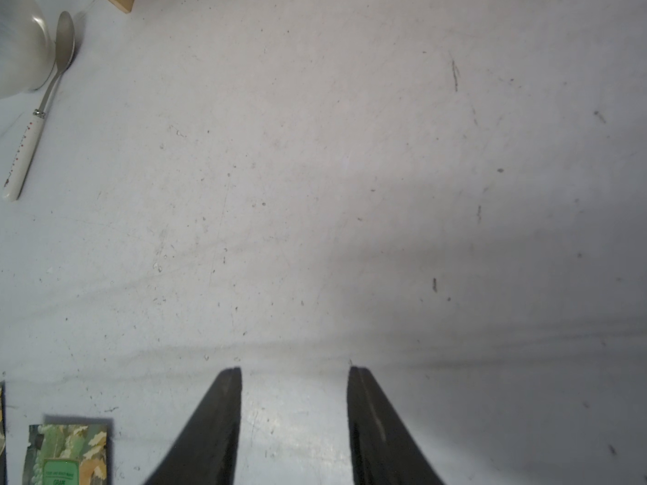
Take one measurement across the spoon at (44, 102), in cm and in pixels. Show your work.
Real size ≈ 17.3 cm
Edge pixels: (12, 201), (72, 19)
Apparent size = √((72 − 12)² + (201 − 19)²) = 192 px
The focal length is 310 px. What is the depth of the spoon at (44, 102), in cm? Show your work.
Distance from the camera = focal length × real size / apparent size = 310 × 17.3 / 192 = 27.9 cm
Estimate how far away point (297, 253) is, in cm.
15.7
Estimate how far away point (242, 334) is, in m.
0.16
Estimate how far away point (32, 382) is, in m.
0.23
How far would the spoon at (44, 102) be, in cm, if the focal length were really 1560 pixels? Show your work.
Distance from the camera = focal length × real size / apparent size = 1560 × 17.3 / 192 = 140.6 cm
